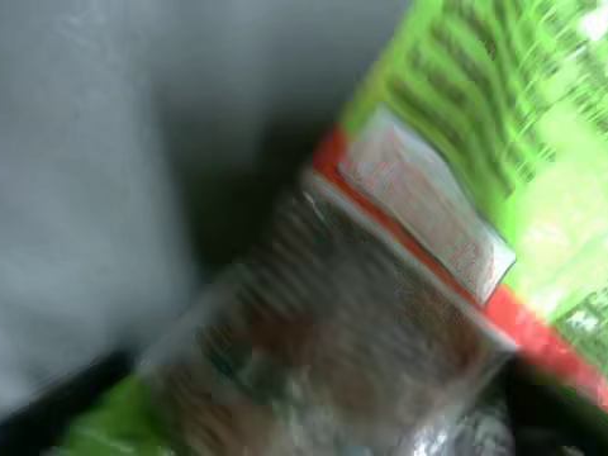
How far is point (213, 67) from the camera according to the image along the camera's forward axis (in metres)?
0.10

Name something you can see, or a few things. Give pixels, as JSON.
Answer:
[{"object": "green snack packet", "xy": [542, 151]}]

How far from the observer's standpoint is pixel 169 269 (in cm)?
11.4

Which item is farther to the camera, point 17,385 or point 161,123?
point 17,385

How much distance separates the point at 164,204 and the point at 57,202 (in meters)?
0.03

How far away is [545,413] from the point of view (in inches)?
2.79

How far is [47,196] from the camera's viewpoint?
0.338ft

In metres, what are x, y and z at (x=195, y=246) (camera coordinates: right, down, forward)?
(-0.029, 0.005, 0.112)

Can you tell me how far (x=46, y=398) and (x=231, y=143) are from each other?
6.5cm

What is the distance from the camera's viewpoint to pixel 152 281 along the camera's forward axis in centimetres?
11.5

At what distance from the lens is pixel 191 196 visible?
107mm

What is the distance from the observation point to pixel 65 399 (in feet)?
0.23

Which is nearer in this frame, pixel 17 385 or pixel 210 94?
pixel 210 94

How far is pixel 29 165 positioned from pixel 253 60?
0.194 feet

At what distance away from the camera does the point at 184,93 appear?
0.318 feet

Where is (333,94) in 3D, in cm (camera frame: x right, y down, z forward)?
(0.7, -3.3, 10.0)

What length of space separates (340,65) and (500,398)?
0.275 ft
